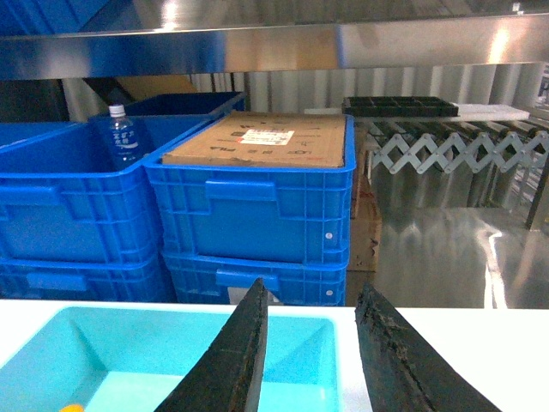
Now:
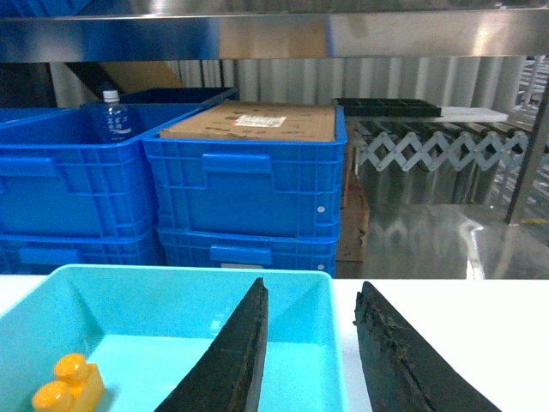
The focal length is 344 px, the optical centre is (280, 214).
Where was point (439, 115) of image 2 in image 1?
[456, 114]
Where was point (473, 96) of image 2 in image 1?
[491, 89]
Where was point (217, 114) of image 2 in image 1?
[223, 129]
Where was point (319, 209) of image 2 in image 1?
[327, 236]
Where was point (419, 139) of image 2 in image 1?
[434, 140]
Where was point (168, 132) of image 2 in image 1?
[171, 156]
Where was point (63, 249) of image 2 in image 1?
[69, 274]
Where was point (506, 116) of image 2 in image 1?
[528, 114]
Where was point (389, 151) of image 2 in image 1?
[403, 153]
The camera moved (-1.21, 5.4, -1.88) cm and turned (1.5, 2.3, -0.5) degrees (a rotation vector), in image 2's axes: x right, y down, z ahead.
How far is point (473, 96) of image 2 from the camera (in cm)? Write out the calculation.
In image 1: (491, 89)
Lens distortion: small
Corrected for the turn = (491, 89) rotated by (-1.5, -2.3, 0.5) degrees = (472, 104)
Shift in y = 104 - 96 = 8 px, too small to triangulate
Depth by eye ≈ 180.9 cm
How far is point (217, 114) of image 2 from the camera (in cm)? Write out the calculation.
In image 1: (223, 129)
Lens distortion: small
Corrected for the turn = (223, 129) rotated by (-1.5, -2.3, 0.5) degrees = (210, 137)
Shift in y = 137 - 114 = 23 px
Pixels from centre = 137 - 214 = -77 px
Depth = (focal length · move down - pixels from centre · move ahead) / shift = (344 · 5.4 - (-77) · (-1.88)) / 23 = (1857.6 - 144.76) / 23 = 1712.84 / 23 = 74.5 cm
